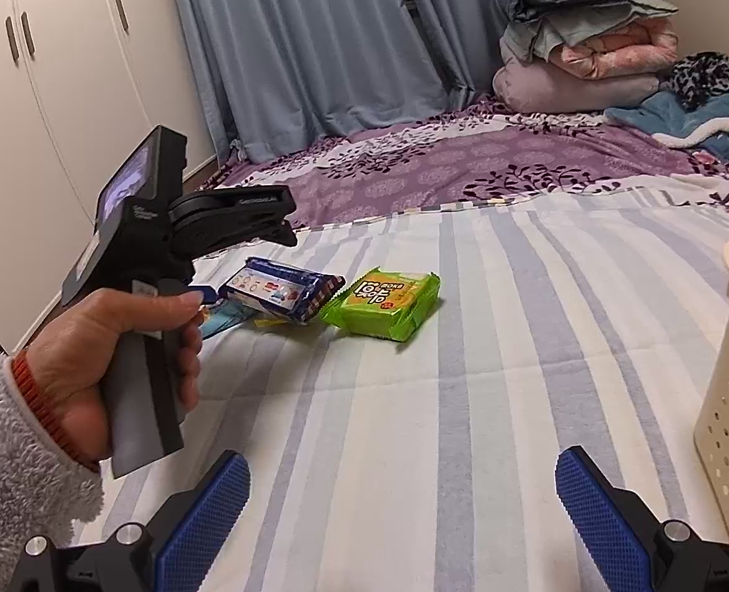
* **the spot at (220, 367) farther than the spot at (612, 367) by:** 13.0 cm
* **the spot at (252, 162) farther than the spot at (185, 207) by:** 132.4 cm
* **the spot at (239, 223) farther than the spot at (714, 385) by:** 12.0 cm
